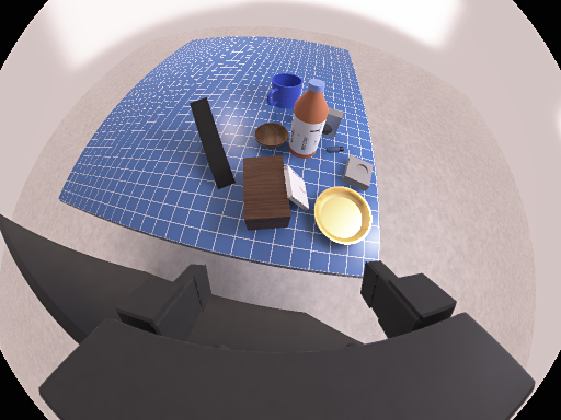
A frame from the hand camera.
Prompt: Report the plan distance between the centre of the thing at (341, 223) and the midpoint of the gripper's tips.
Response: 19.6 cm.

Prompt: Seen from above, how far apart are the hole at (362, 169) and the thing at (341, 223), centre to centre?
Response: 12.7 cm.

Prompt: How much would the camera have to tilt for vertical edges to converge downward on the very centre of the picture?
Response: 24°.

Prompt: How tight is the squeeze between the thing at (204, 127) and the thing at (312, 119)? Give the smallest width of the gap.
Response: 14.7 cm.

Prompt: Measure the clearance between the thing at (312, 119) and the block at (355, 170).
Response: 8.1 cm.

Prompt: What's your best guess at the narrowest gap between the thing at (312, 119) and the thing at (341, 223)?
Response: 9.8 cm.

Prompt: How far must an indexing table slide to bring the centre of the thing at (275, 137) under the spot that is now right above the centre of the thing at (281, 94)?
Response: 18.3 cm.

